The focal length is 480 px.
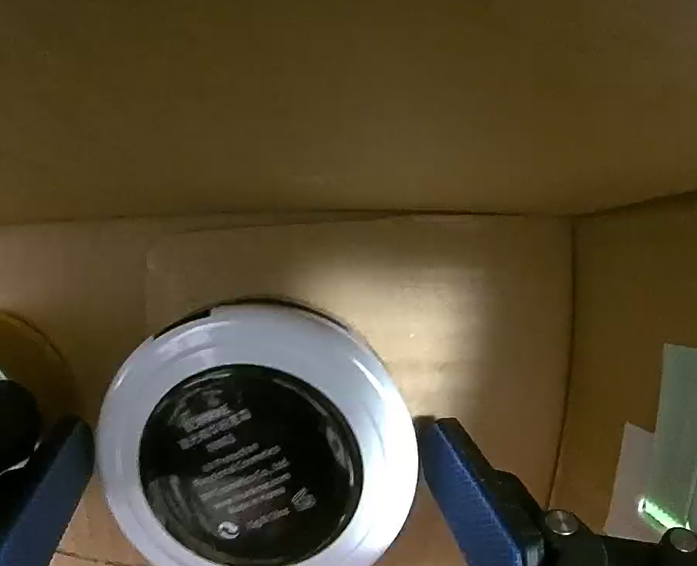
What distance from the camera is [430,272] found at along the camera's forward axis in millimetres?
121

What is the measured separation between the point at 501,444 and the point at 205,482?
7.9 centimetres

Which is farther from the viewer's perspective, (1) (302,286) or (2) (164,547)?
(1) (302,286)

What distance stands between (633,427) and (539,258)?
0.167 feet

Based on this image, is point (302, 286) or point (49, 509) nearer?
point (49, 509)

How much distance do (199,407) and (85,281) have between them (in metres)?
0.052

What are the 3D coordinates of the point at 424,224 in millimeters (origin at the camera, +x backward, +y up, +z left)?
(-121, 15, -20)

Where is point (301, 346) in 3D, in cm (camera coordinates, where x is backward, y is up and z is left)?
(-9.5, -1.3, 0.9)

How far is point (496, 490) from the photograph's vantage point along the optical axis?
0.285 ft

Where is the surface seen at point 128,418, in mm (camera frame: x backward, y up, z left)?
(-93, -30, 47)

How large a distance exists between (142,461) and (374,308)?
0.066 metres

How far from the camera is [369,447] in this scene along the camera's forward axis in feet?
0.314

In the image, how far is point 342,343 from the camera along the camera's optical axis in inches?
3.79

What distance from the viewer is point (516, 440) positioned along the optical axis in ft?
0.403

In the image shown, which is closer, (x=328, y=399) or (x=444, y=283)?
(x=328, y=399)

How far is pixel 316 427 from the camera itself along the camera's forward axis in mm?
95

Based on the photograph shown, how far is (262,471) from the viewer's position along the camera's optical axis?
0.094 metres

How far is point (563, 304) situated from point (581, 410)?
0.029 metres

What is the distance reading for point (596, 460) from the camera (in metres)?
0.107

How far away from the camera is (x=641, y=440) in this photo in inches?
3.51
